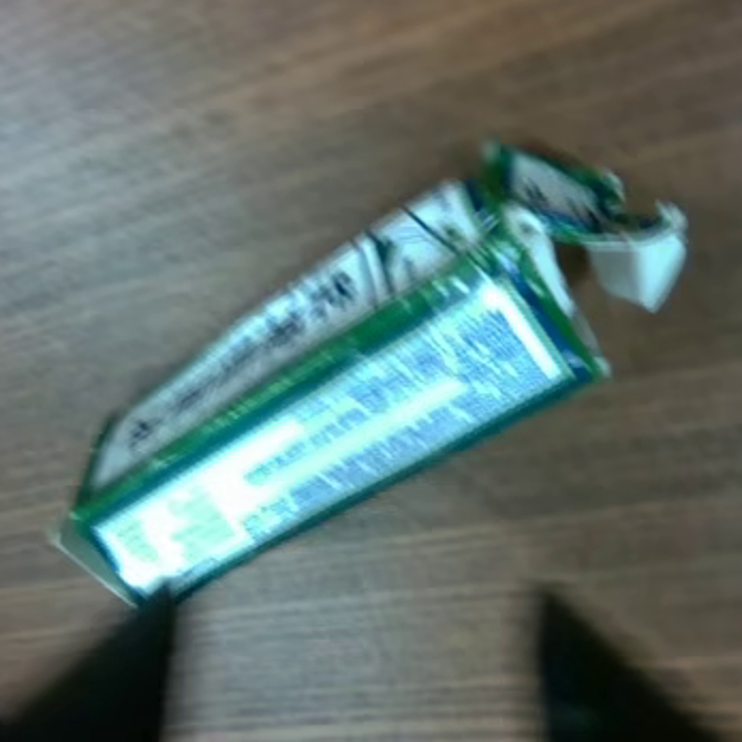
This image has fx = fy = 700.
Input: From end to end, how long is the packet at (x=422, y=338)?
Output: 4.4 inches.
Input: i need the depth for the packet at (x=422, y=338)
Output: 3.9 inches.
